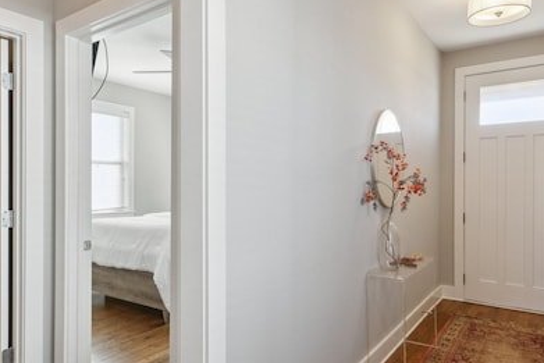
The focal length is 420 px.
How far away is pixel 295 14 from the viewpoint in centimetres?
195

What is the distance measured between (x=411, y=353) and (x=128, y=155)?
15.8ft

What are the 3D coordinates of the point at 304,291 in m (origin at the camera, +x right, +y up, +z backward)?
(0.15, -0.52, -1.99)

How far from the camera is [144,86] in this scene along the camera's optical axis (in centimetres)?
632

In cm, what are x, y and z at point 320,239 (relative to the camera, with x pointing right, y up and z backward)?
(25, -30, -215)

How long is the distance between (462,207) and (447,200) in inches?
6.4

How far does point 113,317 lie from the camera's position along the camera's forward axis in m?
3.71

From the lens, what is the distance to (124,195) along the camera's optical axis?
20.4ft

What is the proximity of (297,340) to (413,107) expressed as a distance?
2489 millimetres

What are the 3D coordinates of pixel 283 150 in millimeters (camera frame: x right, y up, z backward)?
(45, 132, -1846)

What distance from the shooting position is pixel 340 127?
236cm

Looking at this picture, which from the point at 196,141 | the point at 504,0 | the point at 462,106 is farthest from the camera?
the point at 462,106

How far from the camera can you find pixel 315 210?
210cm

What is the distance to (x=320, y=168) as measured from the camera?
215 centimetres

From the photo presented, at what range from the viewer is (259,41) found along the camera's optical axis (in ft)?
5.59

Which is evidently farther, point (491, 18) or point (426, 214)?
point (426, 214)

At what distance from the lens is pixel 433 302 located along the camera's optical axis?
4.15m

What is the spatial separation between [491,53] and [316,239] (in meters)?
3.36

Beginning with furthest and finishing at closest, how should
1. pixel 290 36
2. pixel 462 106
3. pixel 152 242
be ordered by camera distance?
pixel 462 106 → pixel 152 242 → pixel 290 36

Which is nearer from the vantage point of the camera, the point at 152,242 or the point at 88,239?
the point at 88,239

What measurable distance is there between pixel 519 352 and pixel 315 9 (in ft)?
9.09

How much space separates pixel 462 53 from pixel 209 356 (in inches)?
167

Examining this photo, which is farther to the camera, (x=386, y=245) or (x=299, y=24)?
(x=386, y=245)
